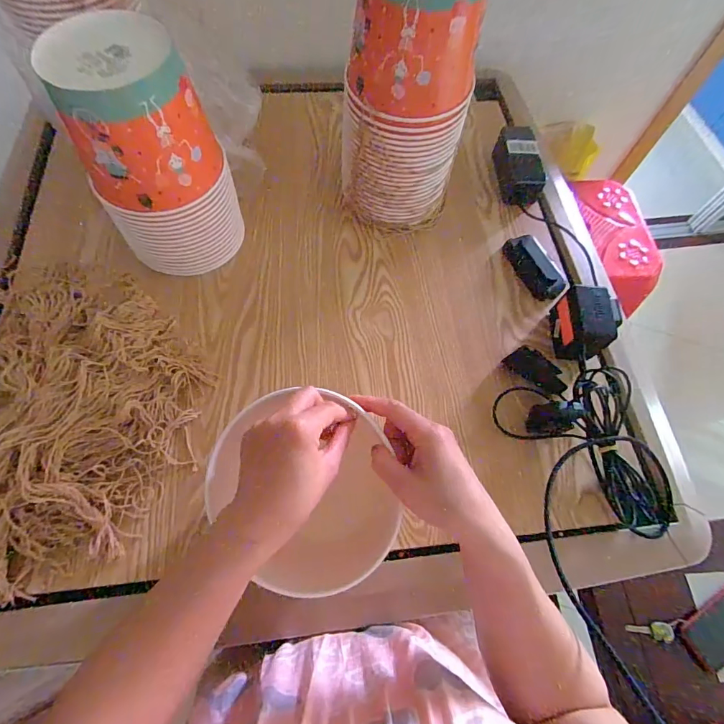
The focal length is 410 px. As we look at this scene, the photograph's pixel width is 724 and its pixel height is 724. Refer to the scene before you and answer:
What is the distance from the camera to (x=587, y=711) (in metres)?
0.301

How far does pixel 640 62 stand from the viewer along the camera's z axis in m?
1.068

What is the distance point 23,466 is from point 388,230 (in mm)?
540

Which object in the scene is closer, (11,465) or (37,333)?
(11,465)

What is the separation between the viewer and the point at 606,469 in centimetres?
47.6

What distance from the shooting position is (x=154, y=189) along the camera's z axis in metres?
0.444

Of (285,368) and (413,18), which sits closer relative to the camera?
(413,18)

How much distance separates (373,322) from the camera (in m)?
0.567

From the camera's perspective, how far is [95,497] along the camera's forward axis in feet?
1.396

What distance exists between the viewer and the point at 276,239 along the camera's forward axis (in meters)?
0.614

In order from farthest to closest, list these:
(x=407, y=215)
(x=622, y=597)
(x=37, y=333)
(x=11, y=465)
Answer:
1. (x=622, y=597)
2. (x=407, y=215)
3. (x=37, y=333)
4. (x=11, y=465)

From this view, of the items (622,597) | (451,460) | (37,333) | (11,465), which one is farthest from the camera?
(622,597)

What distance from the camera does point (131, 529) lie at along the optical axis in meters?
0.435

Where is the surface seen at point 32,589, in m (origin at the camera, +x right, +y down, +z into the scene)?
(-0.336, 0.232, 0.408)

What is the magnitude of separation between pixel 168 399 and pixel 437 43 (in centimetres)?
49.0

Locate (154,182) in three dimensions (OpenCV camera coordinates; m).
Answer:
(-0.226, -0.195, 0.437)

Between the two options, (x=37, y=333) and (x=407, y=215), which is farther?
(x=407, y=215)

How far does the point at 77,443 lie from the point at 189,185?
1.015ft

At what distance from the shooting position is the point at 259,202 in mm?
635

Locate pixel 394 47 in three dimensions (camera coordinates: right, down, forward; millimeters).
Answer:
(34, -332, 429)

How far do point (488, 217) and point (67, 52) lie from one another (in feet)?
1.850

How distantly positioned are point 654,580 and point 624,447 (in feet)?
1.353

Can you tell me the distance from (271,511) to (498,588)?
0.604ft
